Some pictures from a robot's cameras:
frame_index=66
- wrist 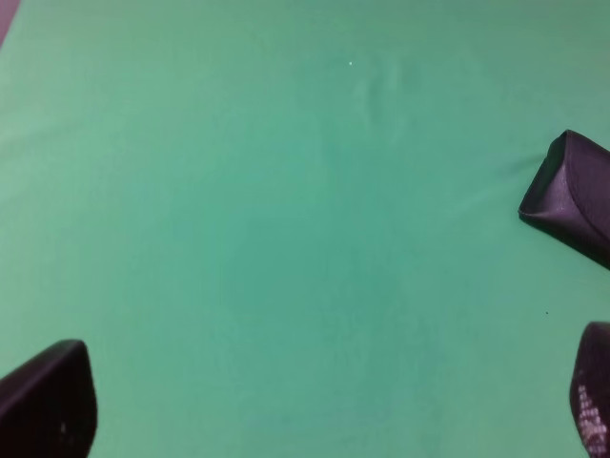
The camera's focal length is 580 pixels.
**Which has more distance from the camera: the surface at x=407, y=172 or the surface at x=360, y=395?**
surface at x=407, y=172

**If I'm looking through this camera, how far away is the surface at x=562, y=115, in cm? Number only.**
46.0

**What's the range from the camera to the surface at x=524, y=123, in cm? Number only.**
45.8

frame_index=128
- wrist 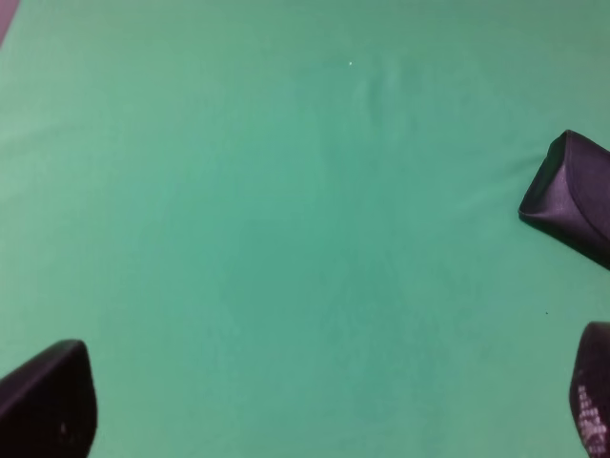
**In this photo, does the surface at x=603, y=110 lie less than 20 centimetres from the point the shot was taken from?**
no

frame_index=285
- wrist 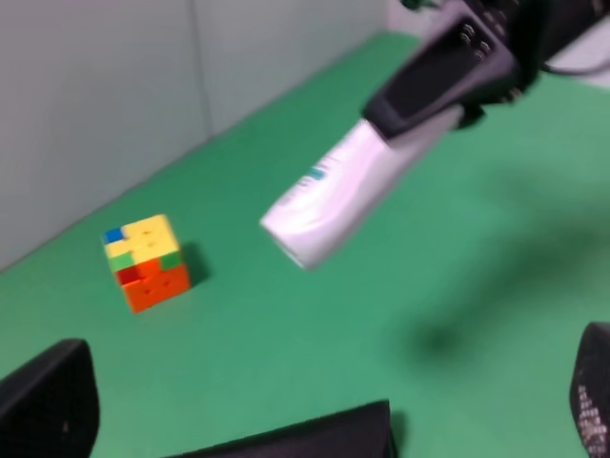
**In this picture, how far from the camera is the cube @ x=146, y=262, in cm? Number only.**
45.3

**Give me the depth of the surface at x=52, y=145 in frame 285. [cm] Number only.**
52.4

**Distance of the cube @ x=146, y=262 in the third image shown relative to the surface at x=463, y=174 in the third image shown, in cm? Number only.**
34.0

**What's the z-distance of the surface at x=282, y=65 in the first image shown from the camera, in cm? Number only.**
48.8

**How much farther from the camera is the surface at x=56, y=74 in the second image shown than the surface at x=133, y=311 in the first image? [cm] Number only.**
8.4

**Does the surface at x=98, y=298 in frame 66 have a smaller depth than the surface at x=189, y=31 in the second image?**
yes

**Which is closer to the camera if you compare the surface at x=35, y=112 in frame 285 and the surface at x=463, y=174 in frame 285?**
surface at x=35, y=112 in frame 285

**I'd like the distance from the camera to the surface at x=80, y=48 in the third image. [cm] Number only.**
50.3

